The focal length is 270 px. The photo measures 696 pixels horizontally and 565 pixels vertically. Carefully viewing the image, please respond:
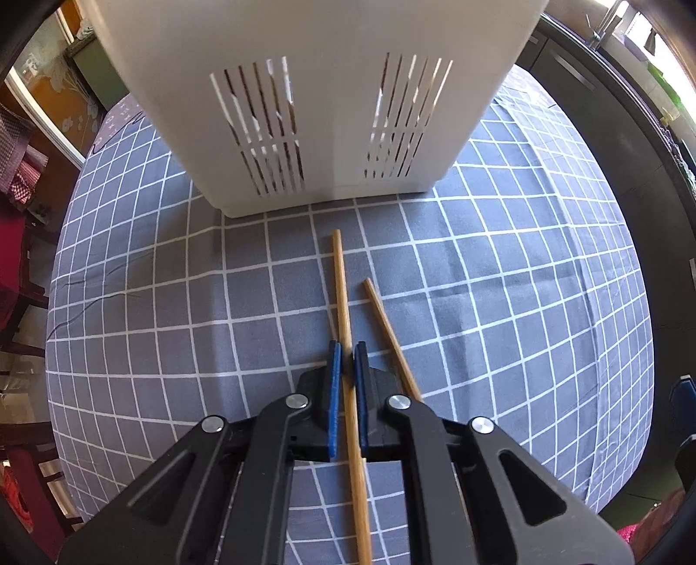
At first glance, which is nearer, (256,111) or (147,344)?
(256,111)

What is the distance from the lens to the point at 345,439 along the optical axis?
120 millimetres

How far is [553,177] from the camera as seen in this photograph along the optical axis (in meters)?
0.172

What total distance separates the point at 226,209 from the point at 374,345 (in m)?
0.107

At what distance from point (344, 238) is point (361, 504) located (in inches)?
5.80

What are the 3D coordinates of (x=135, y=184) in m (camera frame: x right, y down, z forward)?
(-0.165, -0.079, 0.152)

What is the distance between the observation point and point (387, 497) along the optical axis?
0.362 feet

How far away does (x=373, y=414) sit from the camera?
0.255ft

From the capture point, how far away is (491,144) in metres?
0.173

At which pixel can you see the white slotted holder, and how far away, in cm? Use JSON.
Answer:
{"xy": [313, 87], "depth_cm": 6.8}

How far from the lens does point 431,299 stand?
139 mm

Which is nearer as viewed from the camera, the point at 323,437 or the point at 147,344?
the point at 323,437

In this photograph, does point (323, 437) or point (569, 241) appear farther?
point (569, 241)

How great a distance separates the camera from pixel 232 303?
133 mm

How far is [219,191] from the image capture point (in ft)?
0.377

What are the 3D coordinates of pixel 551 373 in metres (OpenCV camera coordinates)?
(0.135, 0.058, 0.130)

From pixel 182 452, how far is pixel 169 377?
0.287ft

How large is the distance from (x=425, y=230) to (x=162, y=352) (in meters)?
0.168
